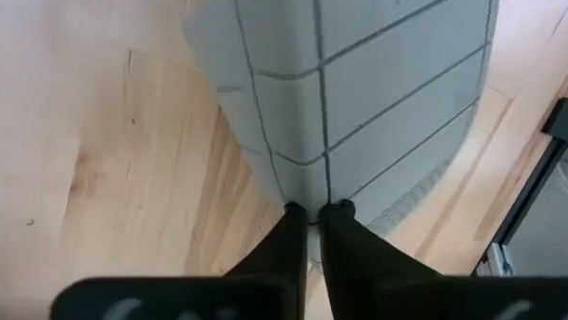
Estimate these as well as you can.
The spot at pixel x=478, y=150: how much farther than the spot at pixel x=192, y=186? Use a full sentence.
Answer: Taking the spot at pixel x=192, y=186 as the reference, the spot at pixel x=478, y=150 is farther away by 5.2cm.
Am I right that the spot at pixel x=9, y=258 is closer to the camera than the spot at pixel x=280, y=262, or not?
Answer: No.
What's the depth of the spot at pixel x=555, y=17 in this frame? Use a full sentence.
Answer: From the lens, the spot at pixel x=555, y=17 is about 18.0cm away.
i need the depth for the spot at pixel x=47, y=149
Use a full sentence.
Answer: From the look of it, the spot at pixel x=47, y=149 is 11.8cm from the camera.
Can you tell how far the spot at pixel x=16, y=287 is from the camera? Use a full sentence.
Answer: Looking through the camera, the spot at pixel x=16, y=287 is about 12.9cm away.
Between the spot at pixel x=478, y=150 and the spot at pixel x=192, y=186, how far is it? Use a full sentence.
Answer: Taking depth into account, the spot at pixel x=192, y=186 and the spot at pixel x=478, y=150 are 17.4cm apart.
